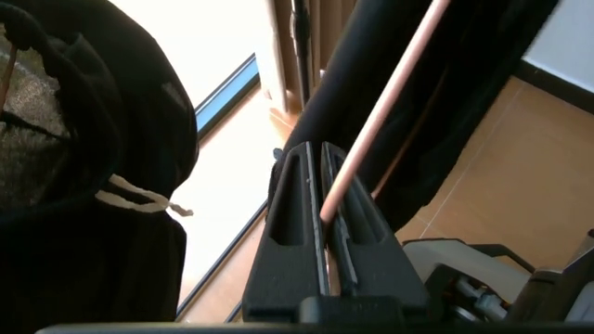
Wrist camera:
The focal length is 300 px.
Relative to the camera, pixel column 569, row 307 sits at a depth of 30 centimetres.
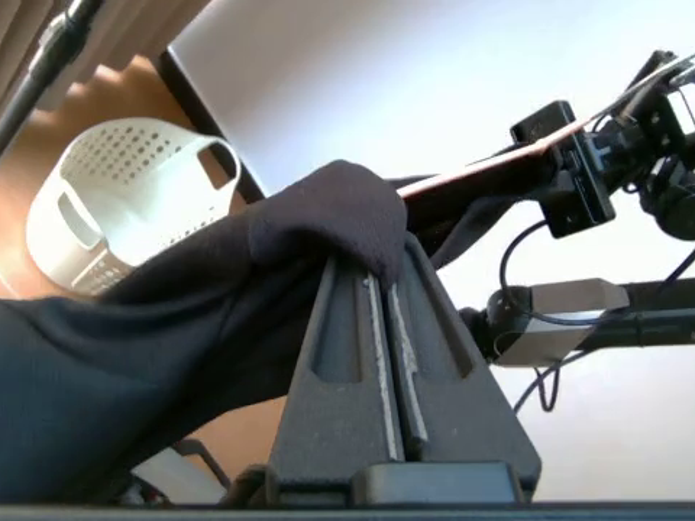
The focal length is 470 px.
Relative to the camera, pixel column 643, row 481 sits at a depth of 168 centimetres.
